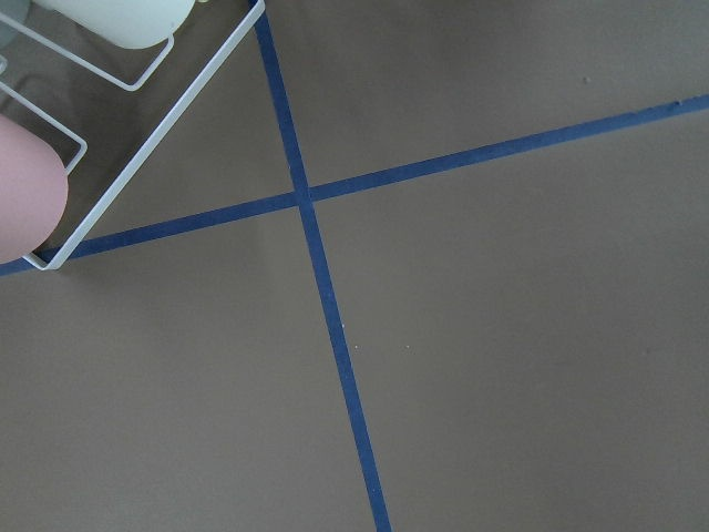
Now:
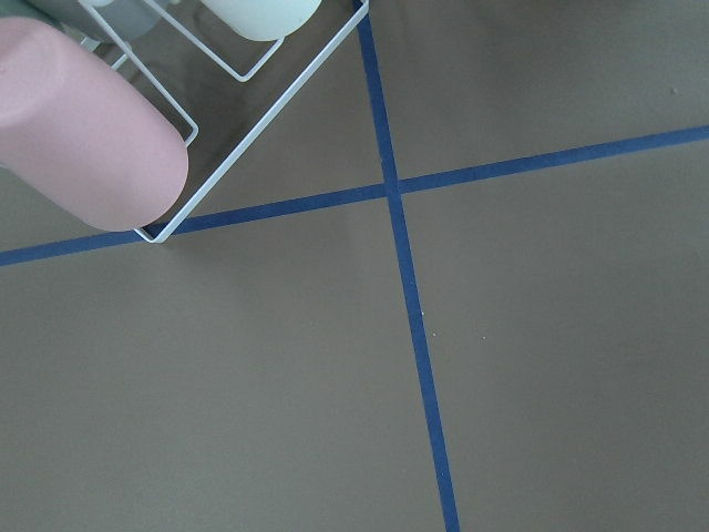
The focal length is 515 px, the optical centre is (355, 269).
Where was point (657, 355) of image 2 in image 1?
[584, 352]
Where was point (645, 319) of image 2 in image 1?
[570, 317]
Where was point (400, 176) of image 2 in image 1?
[310, 183]
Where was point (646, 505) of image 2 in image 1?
[581, 505]
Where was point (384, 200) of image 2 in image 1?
[296, 209]
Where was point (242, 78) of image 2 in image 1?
[130, 87]
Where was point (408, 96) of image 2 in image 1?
[313, 98]
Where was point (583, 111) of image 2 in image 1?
[496, 105]
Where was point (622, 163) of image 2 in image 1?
[538, 158]
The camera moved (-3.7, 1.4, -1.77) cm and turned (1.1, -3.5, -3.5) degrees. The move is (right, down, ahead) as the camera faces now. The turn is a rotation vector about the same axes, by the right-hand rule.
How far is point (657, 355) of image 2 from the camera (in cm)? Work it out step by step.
Same point in image 1: (584, 352)
Lens distortion: small
With the camera's turn undone = (584, 352) rotated by (-1.1, 3.5, 3.5) degrees = (618, 380)
Shift in x = 618 - 657 = -39 px
Pixels from centre = 618 - 355 = 263 px
Depth = (focal length * move right - pixels from centre * move ahead) / shift = (515 * (-3.7) - 263 * (-1.77)) / (-39) = (-1905.5 - (-465.51)) / (-39) = -1439.99 / (-39) = 36.9 cm
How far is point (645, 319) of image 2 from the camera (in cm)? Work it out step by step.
Same point in image 1: (570, 317)
Lens distortion: small
With the camera's turn undone = (570, 317) rotated by (-1.1, 3.5, 3.5) degrees = (605, 343)
Shift in x = 605 - 645 = -40 px
Pixels from centre = 605 - 355 = 250 px
Depth = (focal length * move right - pixels from centre * move ahead) / shift = (515 * (-3.7) - 250 * (-1.77)) / (-40) = (-1905.5 - (-442.5)) / (-40) = -1463 / (-40) = 36.6 cm
